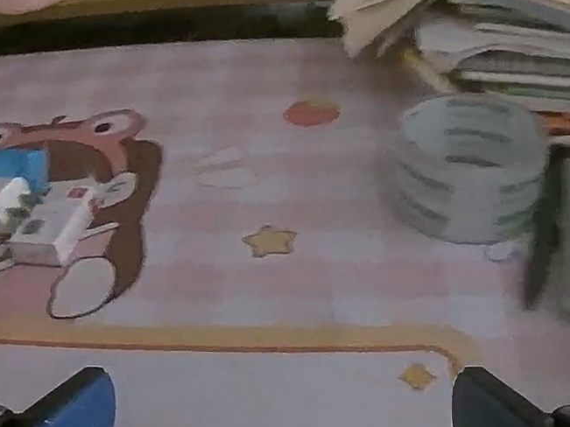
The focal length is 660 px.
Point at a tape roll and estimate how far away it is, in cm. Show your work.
Location: (432, 178)
Endpoints: (388, 150), (540, 184)
Apparent span = √((540 − 388)² + (184 − 150)²) = 156 px
Real span ≈ 7.9 cm
Depth = focal length × real span / apparent span = 660 × 7.9 / 156 = 33.4 cm
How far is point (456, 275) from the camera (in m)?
0.303
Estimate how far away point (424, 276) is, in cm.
30.3
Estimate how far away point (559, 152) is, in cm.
36.4
